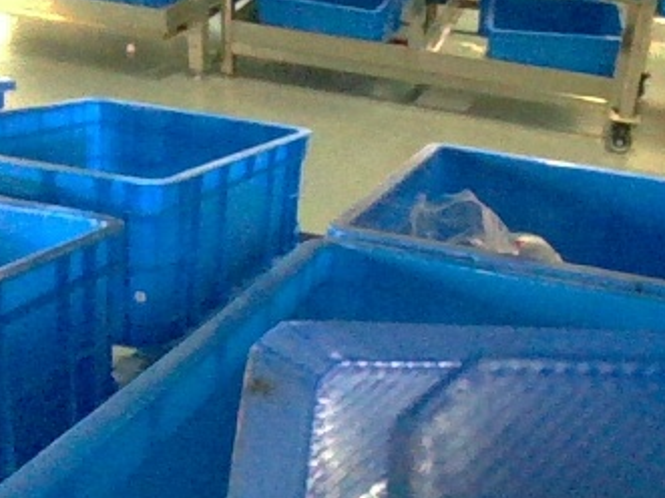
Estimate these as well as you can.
Of pixel (x=151, y=115) and pixel (x=67, y=300), the one nearer the lens is pixel (x=67, y=300).
Looking at pixel (x=447, y=181) and pixel (x=81, y=432), the one further back is pixel (x=447, y=181).
The distance of pixel (x=151, y=115) from pixel (x=67, y=300) is about 624 mm.
Pixel (x=302, y=272) has a depth from the camera of 548 mm.
